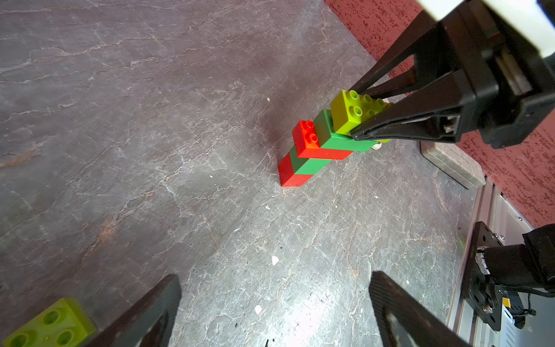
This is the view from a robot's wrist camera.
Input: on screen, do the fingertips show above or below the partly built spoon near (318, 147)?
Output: below
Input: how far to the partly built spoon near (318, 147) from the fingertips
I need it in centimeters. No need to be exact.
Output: 13 centimeters
